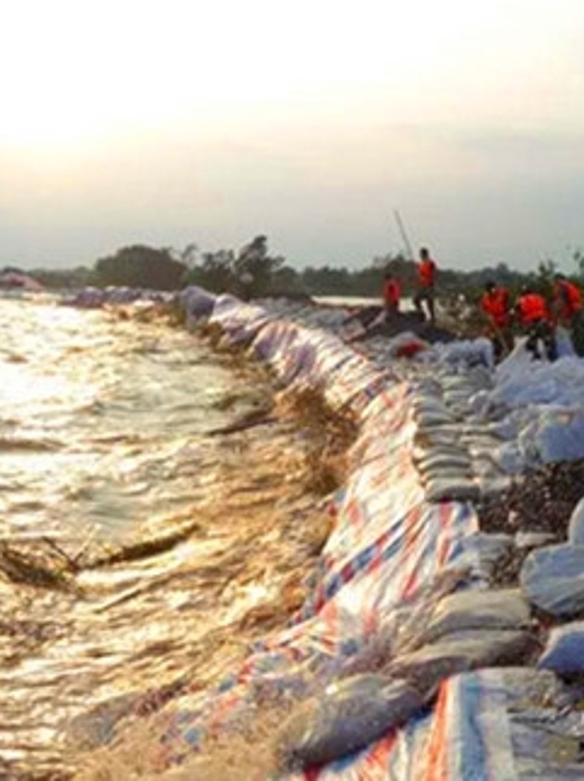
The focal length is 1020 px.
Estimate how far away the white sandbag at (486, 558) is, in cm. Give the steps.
Edge pixels: (501, 533), (471, 577)
Physical span: about 25.3 cm
Span in the image = sqrt((501 - 471)^2 + (577 - 533)^2) = 53 px
Distance from the camera = focal length * physical span / span in the image = 1020 * 25.3 / 53 = 486.9 cm
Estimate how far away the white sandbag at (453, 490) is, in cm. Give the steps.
Edge pixels: (426, 492), (481, 488)
Physical span: about 31.7 cm
Span in the image = sqrt((481 - 426)^2 + (492 - 488)^2) = 55 px
Distance from the camera = focal length * physical span / span in the image = 1020 * 31.7 / 55 = 587.9 cm
